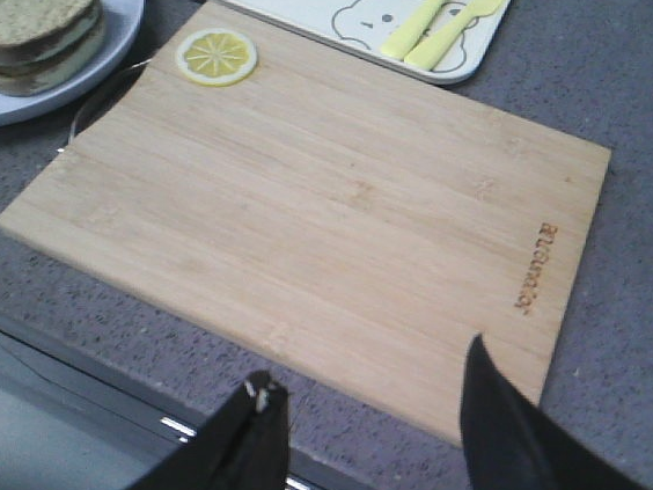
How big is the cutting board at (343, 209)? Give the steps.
True size: about 31.9 cm
Edges: (116, 105), (563, 311)
Apparent size = sqrt((563 - 116)^2 + (311 - 105)^2) = 492 px
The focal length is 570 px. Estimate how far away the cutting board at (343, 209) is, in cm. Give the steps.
Depth = focal length * true size / apparent size = 570 * 31.9 / 492 = 37.0 cm
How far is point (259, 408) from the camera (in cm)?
9.5
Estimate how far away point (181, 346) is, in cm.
32.5
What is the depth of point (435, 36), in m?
0.46
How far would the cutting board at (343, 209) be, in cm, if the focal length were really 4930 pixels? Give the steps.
Depth = focal length * true size / apparent size = 4930 * 31.9 / 492 = 319.6 cm
